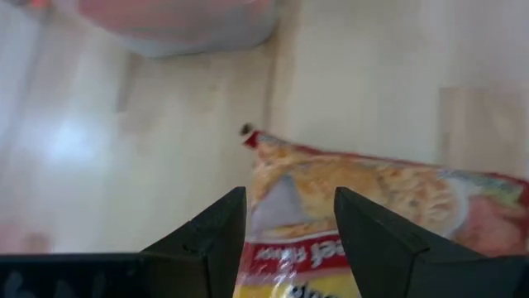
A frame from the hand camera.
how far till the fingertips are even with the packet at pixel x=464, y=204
Looks like 1.5 cm.

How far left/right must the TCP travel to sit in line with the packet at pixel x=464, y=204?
8.4 cm right, roughly.

